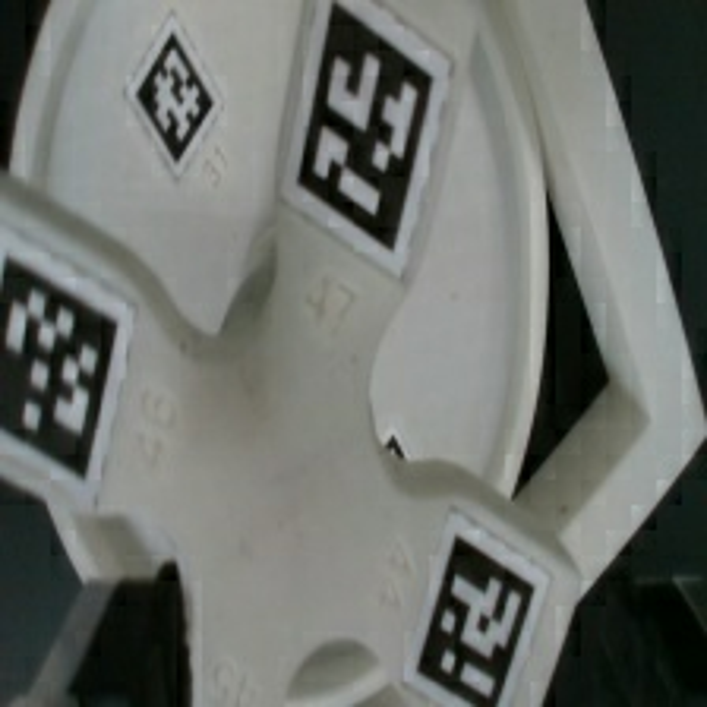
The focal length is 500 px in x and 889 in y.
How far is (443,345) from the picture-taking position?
0.210 m

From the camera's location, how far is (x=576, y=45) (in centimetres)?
17.2

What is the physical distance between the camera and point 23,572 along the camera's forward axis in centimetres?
20.8

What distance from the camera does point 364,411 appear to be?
0.314ft

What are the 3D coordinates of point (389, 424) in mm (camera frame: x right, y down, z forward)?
(13, 18, 212)

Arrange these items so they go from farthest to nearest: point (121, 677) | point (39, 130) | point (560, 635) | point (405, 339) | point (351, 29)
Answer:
point (405, 339) → point (39, 130) → point (560, 635) → point (351, 29) → point (121, 677)

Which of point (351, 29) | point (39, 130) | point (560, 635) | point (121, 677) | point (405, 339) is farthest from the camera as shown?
point (405, 339)

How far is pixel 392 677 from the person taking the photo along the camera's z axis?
0.107 meters

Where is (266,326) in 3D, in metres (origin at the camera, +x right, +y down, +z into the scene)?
(-0.017, -0.002, 0.091)

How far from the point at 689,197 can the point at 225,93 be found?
7.69 inches

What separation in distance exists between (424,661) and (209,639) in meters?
0.045

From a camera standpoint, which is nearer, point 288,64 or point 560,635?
point 560,635

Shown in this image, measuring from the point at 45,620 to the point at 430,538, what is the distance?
0.621ft

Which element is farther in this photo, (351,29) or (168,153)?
(168,153)

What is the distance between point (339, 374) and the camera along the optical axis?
9.4cm

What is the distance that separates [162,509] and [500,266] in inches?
5.94

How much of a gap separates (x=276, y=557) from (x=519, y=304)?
0.455 ft

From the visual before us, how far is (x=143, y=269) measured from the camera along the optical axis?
0.095 m

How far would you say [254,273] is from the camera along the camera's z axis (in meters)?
0.193

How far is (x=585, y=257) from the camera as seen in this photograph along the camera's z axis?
19.7cm

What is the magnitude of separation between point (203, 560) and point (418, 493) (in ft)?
0.140

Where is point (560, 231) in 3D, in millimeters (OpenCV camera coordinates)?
(85, -27, 211)

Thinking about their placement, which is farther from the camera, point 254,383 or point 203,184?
point 203,184
